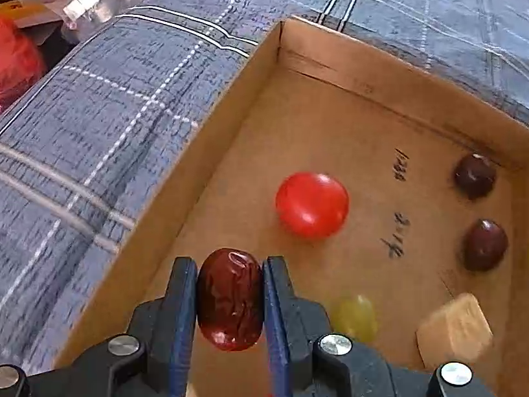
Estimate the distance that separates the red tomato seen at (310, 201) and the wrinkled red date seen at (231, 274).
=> 3.0 inches.
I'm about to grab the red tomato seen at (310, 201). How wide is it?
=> 1.4 inches.
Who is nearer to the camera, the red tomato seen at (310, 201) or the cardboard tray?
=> The red tomato.
